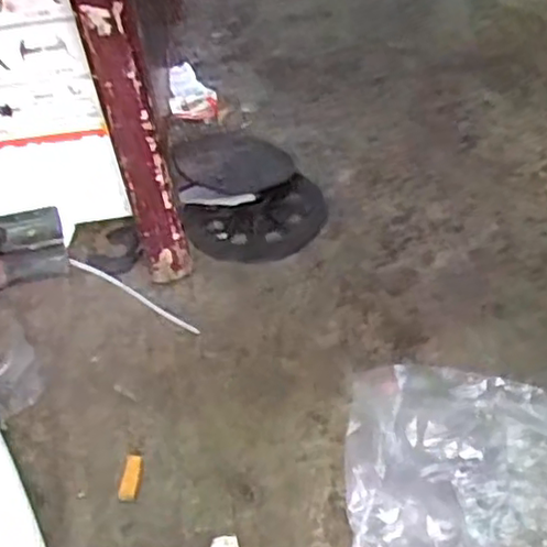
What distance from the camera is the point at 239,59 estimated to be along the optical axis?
0.81 meters

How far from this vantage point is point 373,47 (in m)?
0.81

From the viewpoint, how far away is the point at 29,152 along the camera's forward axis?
0.57 m

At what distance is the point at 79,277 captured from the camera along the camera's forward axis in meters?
0.61

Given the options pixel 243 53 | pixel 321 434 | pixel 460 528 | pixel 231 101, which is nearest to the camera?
pixel 460 528

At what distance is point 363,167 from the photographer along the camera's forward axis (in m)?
0.69

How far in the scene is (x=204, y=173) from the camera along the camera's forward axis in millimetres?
643

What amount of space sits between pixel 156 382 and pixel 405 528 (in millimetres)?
203

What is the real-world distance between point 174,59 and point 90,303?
0.33 m

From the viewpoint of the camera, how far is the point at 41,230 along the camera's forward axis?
0.60m

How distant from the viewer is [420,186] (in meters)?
0.67

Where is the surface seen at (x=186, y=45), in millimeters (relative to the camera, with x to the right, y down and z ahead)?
(-92, -242, 816)

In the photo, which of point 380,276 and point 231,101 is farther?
point 231,101

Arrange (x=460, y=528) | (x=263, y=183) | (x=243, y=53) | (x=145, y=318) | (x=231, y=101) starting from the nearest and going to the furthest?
(x=460, y=528)
(x=145, y=318)
(x=263, y=183)
(x=231, y=101)
(x=243, y=53)

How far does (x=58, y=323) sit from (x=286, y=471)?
216 millimetres

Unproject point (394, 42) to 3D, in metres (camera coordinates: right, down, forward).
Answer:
(0.131, -0.249, 0.821)

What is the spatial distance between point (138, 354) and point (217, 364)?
59 millimetres

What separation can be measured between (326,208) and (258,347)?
6.18 inches

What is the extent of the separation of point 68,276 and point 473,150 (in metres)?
0.38

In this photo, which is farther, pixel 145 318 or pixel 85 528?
pixel 145 318

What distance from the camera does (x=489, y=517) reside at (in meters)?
0.44

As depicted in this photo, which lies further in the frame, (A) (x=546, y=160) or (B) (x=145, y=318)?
(A) (x=546, y=160)

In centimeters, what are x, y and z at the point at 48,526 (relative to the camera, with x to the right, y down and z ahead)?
(-13.7, 15.5, 46.6)
